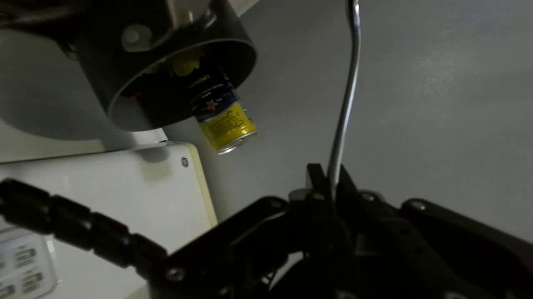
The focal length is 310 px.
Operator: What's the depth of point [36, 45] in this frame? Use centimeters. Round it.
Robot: 34
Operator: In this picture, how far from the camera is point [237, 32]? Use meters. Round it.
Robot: 0.28
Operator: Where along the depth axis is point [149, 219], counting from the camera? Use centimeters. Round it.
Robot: 37
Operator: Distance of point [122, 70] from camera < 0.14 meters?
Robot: no
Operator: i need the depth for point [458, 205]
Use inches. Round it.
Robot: 15
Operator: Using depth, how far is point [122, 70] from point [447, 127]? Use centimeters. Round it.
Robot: 37
